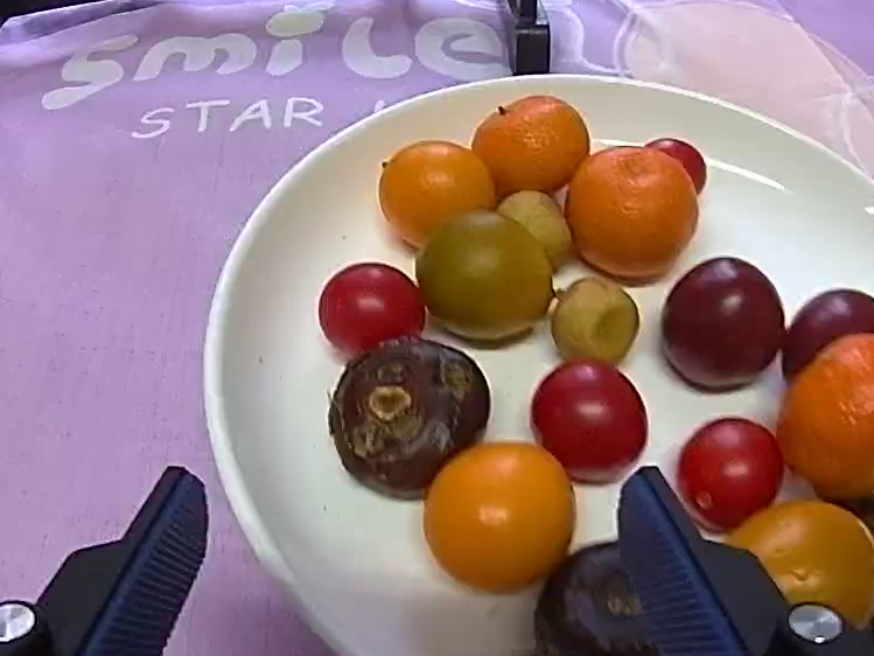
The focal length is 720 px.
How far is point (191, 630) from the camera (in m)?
0.169
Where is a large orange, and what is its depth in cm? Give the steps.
Pixel: (631, 208)
Endpoints: (632, 147), (632, 279)
Size in pixels = 279 − 147 = 132 px
True size ≈ 4.4 cm
Distance from the camera = focal length × true size ÷ size in pixels = 720 × 4.4 ÷ 132 = 24.0 cm
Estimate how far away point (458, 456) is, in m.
0.164
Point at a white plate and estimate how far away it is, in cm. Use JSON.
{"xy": [451, 650], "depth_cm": 15.4}
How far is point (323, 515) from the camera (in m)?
0.175
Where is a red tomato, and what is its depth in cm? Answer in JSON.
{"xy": [586, 407], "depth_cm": 17.7}
